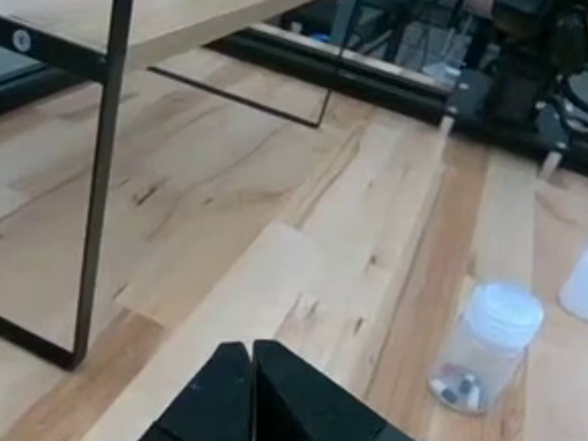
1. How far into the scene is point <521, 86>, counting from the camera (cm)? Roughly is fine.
71 centimetres
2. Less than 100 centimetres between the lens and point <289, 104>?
yes
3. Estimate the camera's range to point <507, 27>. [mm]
693 millimetres
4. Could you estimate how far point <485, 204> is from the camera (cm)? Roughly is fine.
59 centimetres
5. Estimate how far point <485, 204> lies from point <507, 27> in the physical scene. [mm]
208 millimetres
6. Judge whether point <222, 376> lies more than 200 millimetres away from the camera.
no
